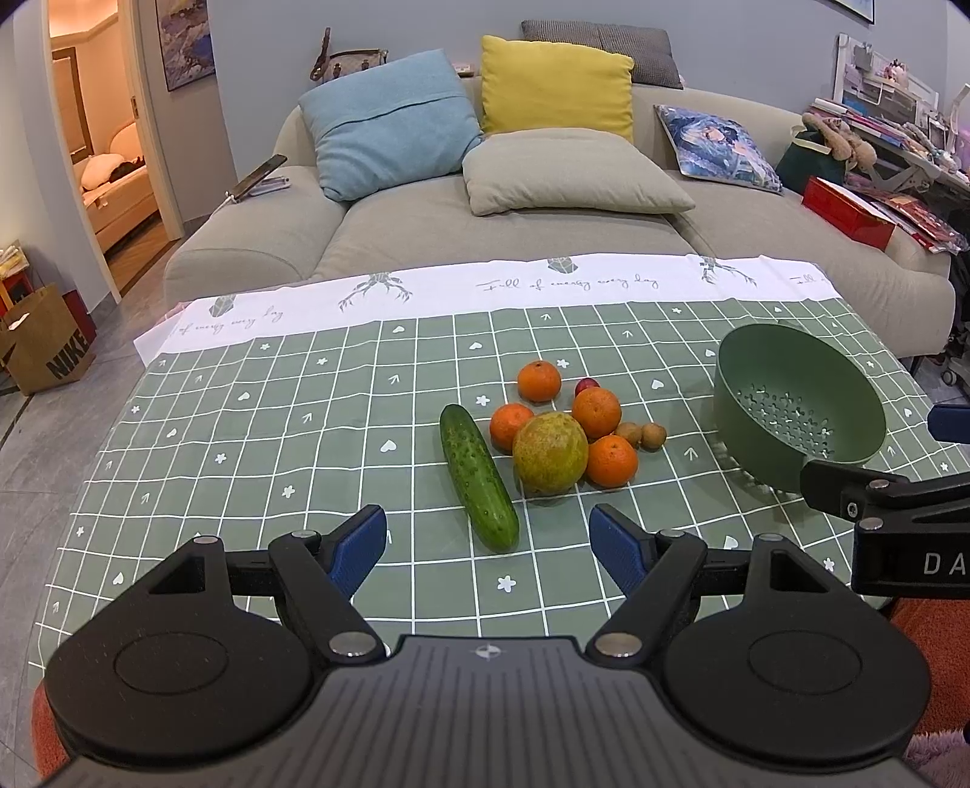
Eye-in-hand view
So which is further, the small red fruit at (587, 384) or the cucumber at (478, 476)?
The small red fruit, I'd say.
Quick one: is the cucumber at (478, 476) under 9 centimeters wide?
yes
Between the grey sofa at (525, 239) and the red box at (849, 210), how far is it?
Around 90.6 centimeters, point to point.
Given the green colander bowl at (798, 407) and the large yellow-green round fruit at (550, 452), return the one farther from the camera.
The green colander bowl is further.
